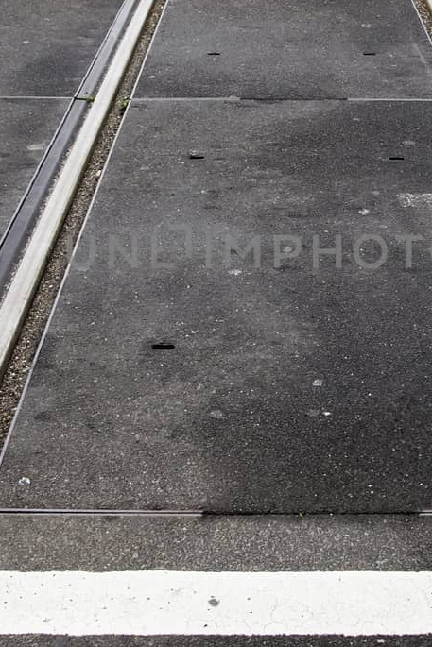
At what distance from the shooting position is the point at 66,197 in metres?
5.68

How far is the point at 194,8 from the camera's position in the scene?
902 cm

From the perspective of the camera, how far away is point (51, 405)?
411 cm

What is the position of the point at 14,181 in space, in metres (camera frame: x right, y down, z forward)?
(-1.00, -0.71, 5.97)

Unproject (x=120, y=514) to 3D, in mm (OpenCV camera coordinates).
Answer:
(-277, 555, 3540)

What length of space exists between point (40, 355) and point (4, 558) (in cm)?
117

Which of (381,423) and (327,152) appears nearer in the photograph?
(381,423)

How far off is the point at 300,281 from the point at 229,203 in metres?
0.92

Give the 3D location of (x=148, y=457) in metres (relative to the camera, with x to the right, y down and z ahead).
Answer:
(-0.21, 0.42, 3.80)

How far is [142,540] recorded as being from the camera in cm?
343

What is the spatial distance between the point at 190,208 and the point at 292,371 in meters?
1.60

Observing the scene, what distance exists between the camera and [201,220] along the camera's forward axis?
217 inches

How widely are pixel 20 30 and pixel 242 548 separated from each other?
6.01 metres

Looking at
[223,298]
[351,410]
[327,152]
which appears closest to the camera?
[351,410]

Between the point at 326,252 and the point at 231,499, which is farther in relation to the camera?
the point at 326,252

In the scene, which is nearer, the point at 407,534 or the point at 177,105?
the point at 407,534

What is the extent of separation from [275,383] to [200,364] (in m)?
0.31

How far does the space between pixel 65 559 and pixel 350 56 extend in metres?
5.26

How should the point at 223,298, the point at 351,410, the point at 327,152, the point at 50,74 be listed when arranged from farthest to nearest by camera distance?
1. the point at 50,74
2. the point at 327,152
3. the point at 223,298
4. the point at 351,410

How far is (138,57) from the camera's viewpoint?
7897 mm

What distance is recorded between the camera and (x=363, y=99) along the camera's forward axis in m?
7.03

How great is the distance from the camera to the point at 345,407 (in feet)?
13.3

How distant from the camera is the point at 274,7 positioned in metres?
9.04
